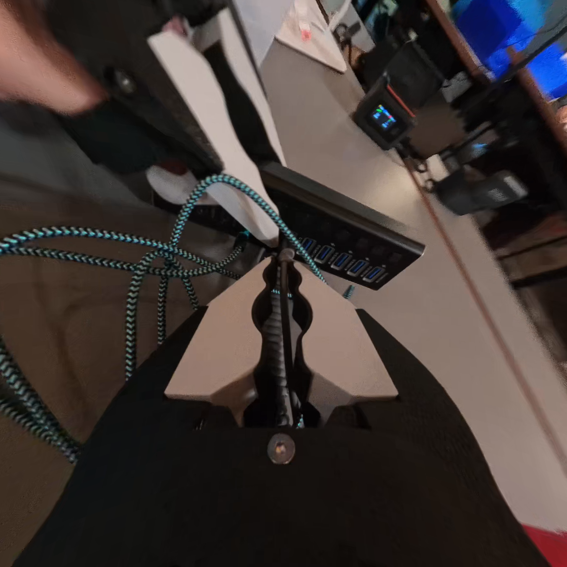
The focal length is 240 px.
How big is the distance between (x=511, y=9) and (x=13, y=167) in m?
1.947

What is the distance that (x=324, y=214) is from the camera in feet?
0.452

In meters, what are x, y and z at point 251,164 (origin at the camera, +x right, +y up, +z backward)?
(-0.015, 0.057, -0.113)

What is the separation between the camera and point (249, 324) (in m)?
0.088

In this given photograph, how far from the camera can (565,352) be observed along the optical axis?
9.163 ft

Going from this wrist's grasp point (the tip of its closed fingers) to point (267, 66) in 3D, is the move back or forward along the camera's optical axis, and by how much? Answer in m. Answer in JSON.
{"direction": "forward", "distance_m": 0.122}

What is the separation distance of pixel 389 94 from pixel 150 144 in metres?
0.342

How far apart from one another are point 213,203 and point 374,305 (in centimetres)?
17.6

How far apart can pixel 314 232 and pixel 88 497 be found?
0.138 meters

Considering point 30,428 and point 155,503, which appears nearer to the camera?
point 155,503

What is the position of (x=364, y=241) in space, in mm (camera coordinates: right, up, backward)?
(51, 26, -148)

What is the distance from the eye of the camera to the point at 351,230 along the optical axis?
0.470 feet

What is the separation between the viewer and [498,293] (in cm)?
41.8

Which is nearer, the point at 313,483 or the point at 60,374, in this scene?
the point at 313,483

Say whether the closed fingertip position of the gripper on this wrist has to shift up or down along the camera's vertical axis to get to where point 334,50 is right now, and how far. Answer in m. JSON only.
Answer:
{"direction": "up", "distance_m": 0.361}

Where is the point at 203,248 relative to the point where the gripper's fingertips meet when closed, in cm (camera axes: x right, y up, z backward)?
(-5.4, 1.0, -0.6)

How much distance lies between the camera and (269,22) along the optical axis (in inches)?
7.63

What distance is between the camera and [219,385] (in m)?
0.066

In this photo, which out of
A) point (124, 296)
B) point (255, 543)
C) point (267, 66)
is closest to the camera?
point (255, 543)

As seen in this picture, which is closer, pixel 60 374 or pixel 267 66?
pixel 60 374

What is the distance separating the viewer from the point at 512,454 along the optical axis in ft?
0.904

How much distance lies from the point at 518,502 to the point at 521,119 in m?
1.600

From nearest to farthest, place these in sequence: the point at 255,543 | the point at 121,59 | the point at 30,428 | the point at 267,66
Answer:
1. the point at 255,543
2. the point at 121,59
3. the point at 30,428
4. the point at 267,66

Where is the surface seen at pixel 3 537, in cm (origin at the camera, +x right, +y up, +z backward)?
(-9.8, -8.9, -8.4)

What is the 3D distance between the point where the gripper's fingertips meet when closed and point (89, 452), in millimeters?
120

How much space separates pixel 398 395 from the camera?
6.4 cm

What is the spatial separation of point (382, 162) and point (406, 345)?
0.264 metres
